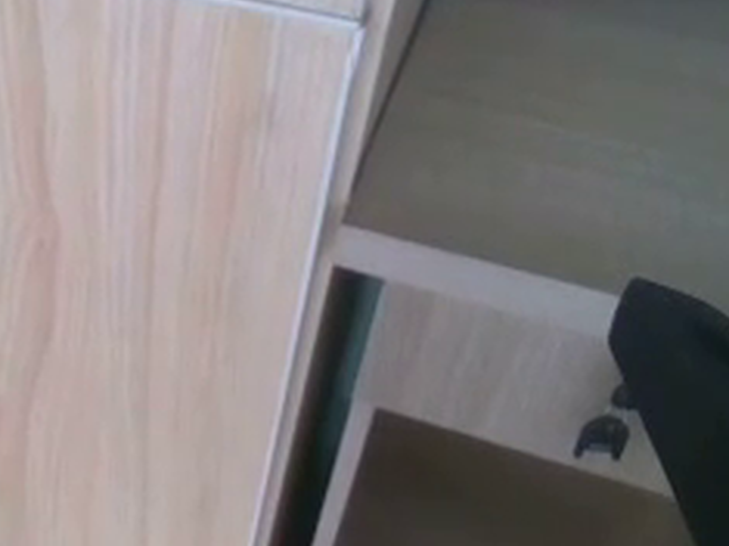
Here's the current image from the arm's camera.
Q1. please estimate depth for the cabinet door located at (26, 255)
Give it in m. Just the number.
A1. 0.616

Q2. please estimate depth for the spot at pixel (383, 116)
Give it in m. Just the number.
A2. 0.619

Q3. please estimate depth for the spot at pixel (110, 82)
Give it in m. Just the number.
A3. 0.520

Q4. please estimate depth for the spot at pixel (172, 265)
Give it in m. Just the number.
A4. 0.594

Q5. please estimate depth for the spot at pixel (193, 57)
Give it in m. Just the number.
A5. 0.501

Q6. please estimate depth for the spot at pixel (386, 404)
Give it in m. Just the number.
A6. 0.650

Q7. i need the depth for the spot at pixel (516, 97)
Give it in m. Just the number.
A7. 0.655

